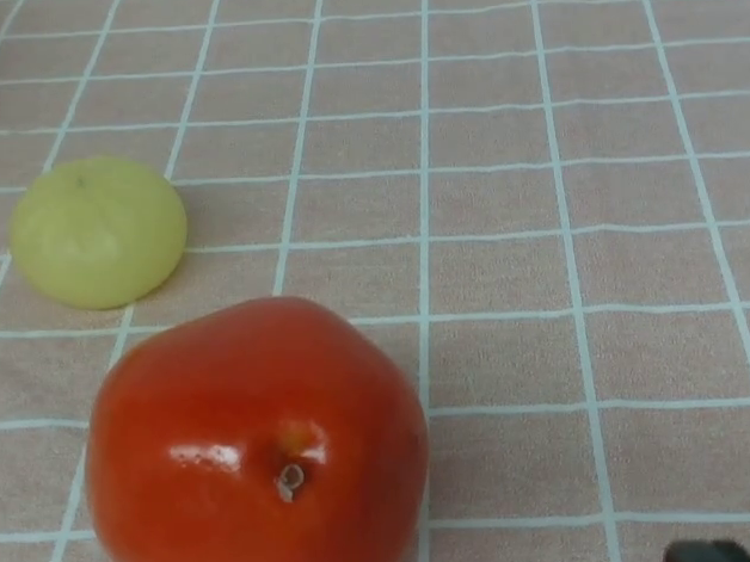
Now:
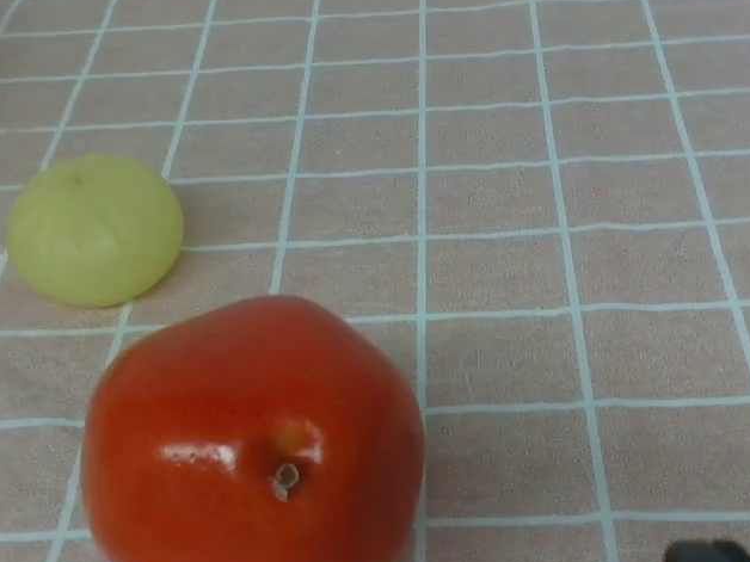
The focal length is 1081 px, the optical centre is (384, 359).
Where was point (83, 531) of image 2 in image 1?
[86, 532]
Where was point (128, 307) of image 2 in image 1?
[131, 308]
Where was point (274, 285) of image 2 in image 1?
[276, 287]
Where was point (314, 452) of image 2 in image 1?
[318, 453]
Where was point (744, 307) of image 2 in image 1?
[746, 308]
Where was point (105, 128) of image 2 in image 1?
[108, 129]
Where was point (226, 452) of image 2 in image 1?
[230, 453]
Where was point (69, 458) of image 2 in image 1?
[73, 459]
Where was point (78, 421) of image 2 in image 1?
[81, 422]
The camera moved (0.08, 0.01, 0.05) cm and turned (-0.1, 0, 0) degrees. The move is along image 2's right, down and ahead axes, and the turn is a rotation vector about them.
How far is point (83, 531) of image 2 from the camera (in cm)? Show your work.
Same point in image 1: (86, 532)
Lens distortion: small
With the camera's turn undone = (86, 532) rotated by (0.1, 0, 0) degrees = (86, 530)
Parallax in x = 86 - 83 = 3 px, too small to triangulate
Depth by eye ~ 29.4 cm
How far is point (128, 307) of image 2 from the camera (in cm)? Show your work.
Same point in image 1: (131, 308)
Lens distortion: small
With the camera's turn undone = (131, 308) rotated by (0.1, 0, 0) degrees = (131, 306)
Parallax in x = 131 - 128 = 3 px, too small to triangulate
Depth by eye ~ 35.8 cm
